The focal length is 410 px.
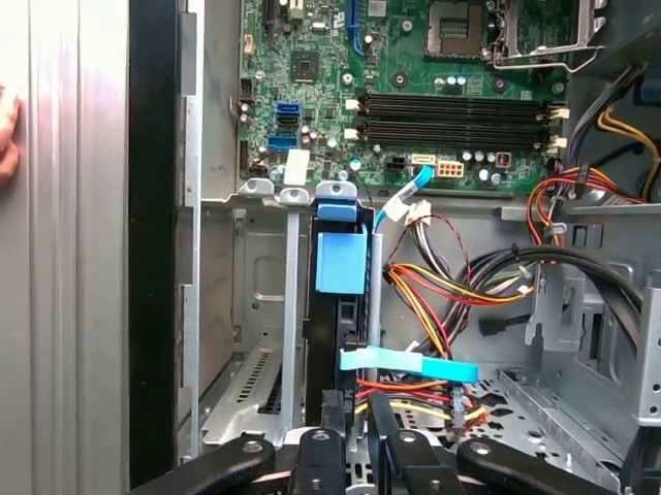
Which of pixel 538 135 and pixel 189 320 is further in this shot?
pixel 538 135

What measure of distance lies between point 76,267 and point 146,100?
0.24 meters

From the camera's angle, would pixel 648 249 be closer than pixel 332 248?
No

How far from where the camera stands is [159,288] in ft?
0.53

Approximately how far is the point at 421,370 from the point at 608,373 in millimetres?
226

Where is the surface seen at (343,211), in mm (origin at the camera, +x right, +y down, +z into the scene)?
(5, -17, 169)

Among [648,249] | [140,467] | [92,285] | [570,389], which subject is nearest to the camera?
[140,467]

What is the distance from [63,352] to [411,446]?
347mm

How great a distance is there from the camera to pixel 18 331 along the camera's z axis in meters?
0.34

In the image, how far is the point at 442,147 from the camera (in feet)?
0.99

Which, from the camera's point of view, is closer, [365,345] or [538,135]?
[365,345]

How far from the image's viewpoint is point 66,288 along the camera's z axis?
1.117 ft

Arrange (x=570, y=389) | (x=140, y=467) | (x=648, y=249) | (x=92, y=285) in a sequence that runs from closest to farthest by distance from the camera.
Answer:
(x=140, y=467) < (x=648, y=249) < (x=570, y=389) < (x=92, y=285)

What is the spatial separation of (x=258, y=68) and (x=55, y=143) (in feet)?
0.59

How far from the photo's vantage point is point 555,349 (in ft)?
0.90

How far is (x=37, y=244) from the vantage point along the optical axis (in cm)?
33.7

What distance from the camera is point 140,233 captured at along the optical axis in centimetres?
15.9

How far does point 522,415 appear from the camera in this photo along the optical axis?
26.6 cm

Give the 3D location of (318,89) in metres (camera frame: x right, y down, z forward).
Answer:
(-0.009, -0.122, 0.304)

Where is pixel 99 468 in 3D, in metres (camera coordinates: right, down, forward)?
(-0.202, 0.189, 0.354)

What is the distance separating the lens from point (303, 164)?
25.1 centimetres

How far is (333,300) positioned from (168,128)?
9.6cm

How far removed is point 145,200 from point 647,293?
0.690 ft
